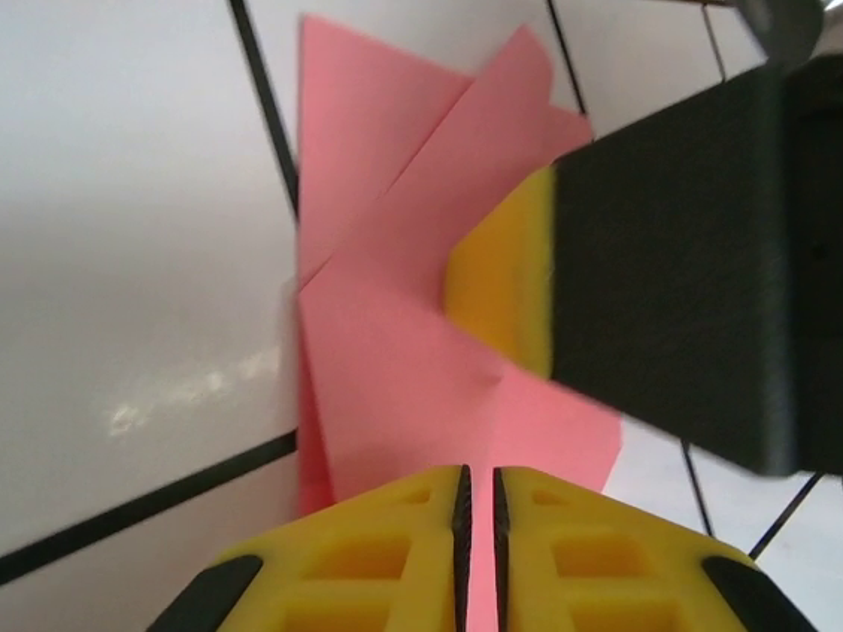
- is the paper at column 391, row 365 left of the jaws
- Yes
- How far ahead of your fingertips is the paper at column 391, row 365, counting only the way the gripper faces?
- 3.6 cm
